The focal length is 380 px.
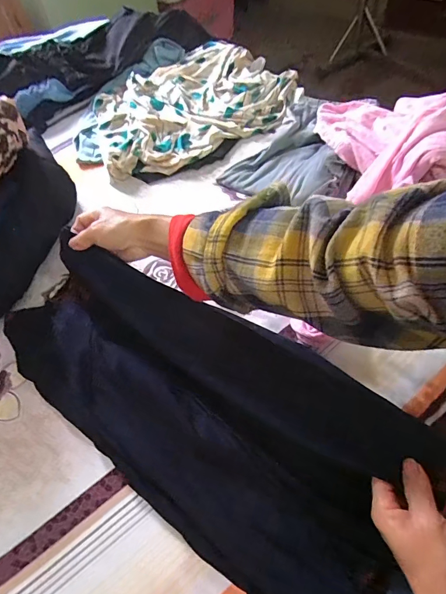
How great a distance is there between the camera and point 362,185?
1.923 feet

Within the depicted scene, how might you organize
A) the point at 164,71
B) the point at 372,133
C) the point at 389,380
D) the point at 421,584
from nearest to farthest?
1. the point at 421,584
2. the point at 389,380
3. the point at 372,133
4. the point at 164,71

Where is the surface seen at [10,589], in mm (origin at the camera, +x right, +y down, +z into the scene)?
(-220, 303, 360)

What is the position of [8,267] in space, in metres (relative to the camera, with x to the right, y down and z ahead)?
(-0.349, -0.046, 0.608)

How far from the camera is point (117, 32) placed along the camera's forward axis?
3.245ft

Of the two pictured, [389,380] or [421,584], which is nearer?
[421,584]

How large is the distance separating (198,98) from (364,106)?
14.13 inches

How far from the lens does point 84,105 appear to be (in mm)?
950

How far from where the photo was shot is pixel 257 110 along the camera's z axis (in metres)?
0.854

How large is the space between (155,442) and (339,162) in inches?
20.52

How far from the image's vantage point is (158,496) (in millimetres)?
393

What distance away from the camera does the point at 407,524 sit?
32.2 cm

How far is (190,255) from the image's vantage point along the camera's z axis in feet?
1.323

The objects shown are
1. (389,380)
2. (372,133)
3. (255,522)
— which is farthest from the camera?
(372,133)

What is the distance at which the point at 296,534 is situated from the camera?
379 millimetres

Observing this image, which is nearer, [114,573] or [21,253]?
[114,573]

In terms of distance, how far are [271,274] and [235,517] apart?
25.6cm

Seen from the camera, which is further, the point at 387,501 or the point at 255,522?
the point at 255,522

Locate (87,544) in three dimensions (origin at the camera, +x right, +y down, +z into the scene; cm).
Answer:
(-14.7, 26.7, 38.4)

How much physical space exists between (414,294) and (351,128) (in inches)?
20.10

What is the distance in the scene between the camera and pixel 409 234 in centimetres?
24.9

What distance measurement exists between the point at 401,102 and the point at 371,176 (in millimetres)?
218

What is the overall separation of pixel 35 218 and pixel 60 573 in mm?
513
